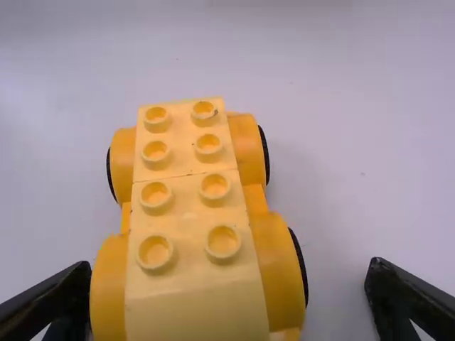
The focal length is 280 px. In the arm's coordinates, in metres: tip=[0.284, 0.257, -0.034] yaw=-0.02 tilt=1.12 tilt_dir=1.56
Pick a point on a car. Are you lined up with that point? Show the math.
Car: pixel (188, 207)
Going straight down, the gripper lands at: (230, 275)
Error right in the picture ≈ -0.010 m
Error up in the picture ≈ 0.009 m
Picture right, in the arm's axes = (cos(yaw), sin(yaw)) = (cos(-0.02), sin(-0.02)) = (1.000, -0.020)
Picture up, in the arm's axes = (-sin(yaw), cos(yaw)) = (0.020, 1.000)
Move = error right × picture right + error up × picture up = -0.010 × (1.000, -0.020) + 0.009 × (0.020, 1.000) = (-0.010, 0.009) m
Goal = tip + move = (0.284, 0.257) + (-0.010, 0.009) = (0.274, 0.266) m
Distance to move = √((-0.010)² + 0.009²) = 0.013 m
Lined up (within 0.02 m)? 0.013 < 0.02, so yes
